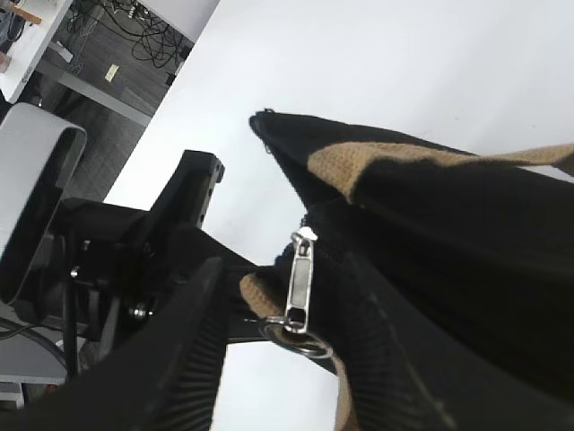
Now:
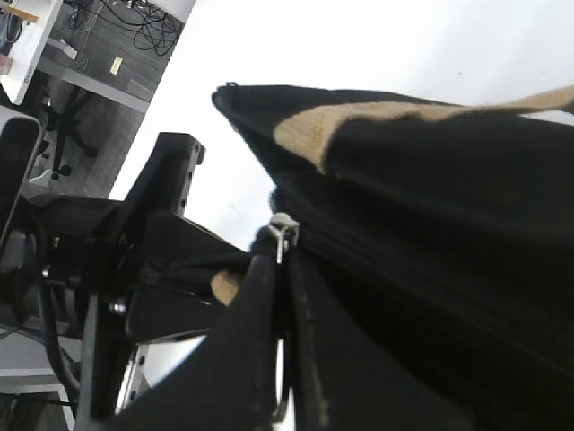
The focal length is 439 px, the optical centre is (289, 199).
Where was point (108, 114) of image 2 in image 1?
[98, 120]
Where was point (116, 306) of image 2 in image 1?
[136, 311]
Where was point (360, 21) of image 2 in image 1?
[367, 61]
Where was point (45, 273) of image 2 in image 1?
[73, 273]
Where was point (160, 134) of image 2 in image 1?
[185, 151]
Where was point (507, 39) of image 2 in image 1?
[501, 92]
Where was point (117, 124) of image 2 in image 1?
[107, 131]
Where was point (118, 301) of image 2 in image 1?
[138, 306]
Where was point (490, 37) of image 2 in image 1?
[486, 88]
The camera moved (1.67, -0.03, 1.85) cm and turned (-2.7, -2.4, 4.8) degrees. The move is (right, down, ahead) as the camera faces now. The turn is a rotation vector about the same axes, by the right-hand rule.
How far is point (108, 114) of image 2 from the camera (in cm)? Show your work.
In image 1: (98, 120)
Lens distortion: small
With the camera's turn undone = (98, 120) rotated by (2.7, 2.4, -4.8) degrees = (111, 115)
Parallax in x = 111 - 108 = 3 px, too small to triangulate
Depth by eye ≈ 251.9 cm
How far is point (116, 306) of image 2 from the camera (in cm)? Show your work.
In image 1: (136, 311)
Lens distortion: small
With the camera's turn undone = (136, 311) rotated by (2.7, 2.4, -4.8) degrees = (167, 299)
Parallax in x = 167 - 116 = 51 px
Pixels from centre = 167 - 289 = -122 px
Depth = (focal length × move right - pixels from centre × move ahead) / parallax = (439 × 1.67 - (-122) × 1.85) / 51 = (733.13 - (-225.7)) / 51 = 958.83 / 51 = 18.8 cm
